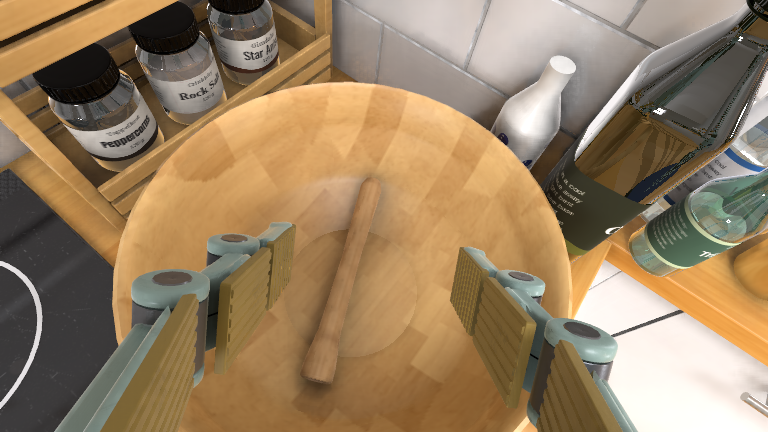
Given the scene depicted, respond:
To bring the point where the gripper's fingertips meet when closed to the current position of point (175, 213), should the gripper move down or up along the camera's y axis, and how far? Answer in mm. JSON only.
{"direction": "up", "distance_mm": 32}

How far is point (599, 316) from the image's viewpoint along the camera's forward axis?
0.618 m

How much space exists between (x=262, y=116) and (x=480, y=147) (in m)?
0.207

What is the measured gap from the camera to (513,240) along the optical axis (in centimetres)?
36.8

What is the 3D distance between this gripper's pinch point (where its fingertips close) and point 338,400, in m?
0.187

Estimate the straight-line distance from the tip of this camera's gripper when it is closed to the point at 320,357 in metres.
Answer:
0.164

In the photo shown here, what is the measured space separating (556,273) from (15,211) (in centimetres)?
52.6

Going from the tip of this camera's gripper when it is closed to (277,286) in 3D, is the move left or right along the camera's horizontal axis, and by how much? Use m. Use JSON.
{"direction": "left", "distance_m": 0.046}

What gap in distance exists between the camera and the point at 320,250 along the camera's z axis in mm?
418

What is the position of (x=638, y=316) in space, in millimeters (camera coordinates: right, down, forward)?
(361, 143, 562)

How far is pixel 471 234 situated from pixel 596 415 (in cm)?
32.0

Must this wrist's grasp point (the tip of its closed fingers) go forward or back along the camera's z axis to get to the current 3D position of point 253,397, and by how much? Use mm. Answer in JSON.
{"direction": "forward", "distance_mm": 112}

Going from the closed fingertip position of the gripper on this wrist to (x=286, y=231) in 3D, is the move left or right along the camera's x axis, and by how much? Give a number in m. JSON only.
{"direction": "left", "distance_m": 0.044}

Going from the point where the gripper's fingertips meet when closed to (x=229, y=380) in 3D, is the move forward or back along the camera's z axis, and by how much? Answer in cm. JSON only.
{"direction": "forward", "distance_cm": 11.1}

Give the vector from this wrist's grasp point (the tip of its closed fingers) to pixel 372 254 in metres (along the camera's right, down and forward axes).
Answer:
(-0.008, 0.011, 0.224)

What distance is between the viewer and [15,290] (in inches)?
14.55

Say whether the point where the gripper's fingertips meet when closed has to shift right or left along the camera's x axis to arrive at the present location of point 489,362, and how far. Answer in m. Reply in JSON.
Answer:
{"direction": "right", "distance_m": 0.046}

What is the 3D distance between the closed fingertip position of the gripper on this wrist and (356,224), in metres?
0.197

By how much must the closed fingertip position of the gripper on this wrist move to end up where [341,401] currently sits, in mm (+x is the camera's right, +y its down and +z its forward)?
(-31, 125, 135)

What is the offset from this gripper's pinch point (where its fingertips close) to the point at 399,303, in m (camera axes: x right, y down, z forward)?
(0.020, 0.058, 0.201)
